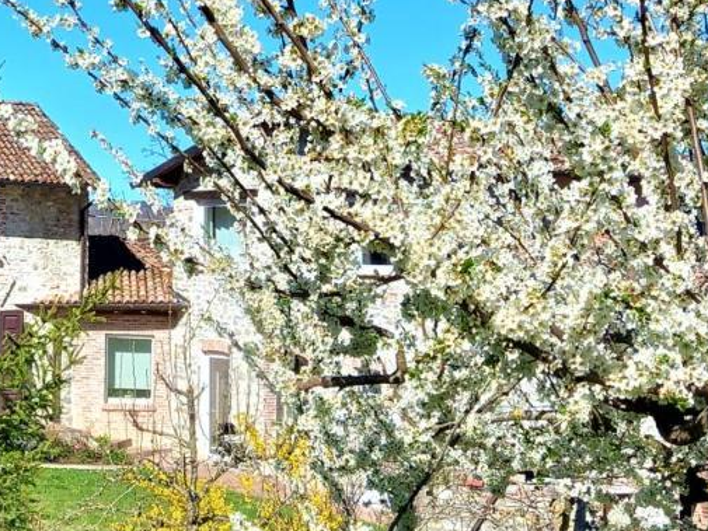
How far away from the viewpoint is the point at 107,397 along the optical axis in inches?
987

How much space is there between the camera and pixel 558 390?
3.28 m

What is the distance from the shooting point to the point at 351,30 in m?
3.21

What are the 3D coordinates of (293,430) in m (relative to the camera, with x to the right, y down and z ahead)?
(-0.22, 0.57, 4.19)

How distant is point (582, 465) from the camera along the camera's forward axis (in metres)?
3.41

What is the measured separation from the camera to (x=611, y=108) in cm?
307

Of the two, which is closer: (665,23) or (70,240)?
(665,23)

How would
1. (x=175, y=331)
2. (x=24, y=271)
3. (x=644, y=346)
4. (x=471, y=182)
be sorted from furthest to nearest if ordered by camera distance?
(x=24, y=271)
(x=175, y=331)
(x=471, y=182)
(x=644, y=346)

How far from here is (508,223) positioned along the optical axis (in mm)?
3505

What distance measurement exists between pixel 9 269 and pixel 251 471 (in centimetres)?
1761

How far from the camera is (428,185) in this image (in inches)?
129

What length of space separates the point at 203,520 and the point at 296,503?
76cm

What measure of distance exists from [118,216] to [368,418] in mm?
1045

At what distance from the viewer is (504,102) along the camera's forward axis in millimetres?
3367

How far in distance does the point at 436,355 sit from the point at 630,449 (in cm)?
67

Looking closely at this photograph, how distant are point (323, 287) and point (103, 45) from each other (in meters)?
0.90

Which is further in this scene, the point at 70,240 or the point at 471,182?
the point at 70,240

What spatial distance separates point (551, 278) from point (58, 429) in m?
22.6

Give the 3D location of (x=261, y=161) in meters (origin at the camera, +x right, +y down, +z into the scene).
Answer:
(-0.25, -0.28, 3.14)

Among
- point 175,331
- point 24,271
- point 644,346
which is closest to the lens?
point 644,346

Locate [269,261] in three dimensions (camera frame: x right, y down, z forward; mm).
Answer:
(-248, -13, 3485)

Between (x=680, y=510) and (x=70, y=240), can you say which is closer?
(x=680, y=510)

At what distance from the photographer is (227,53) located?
3.10 metres
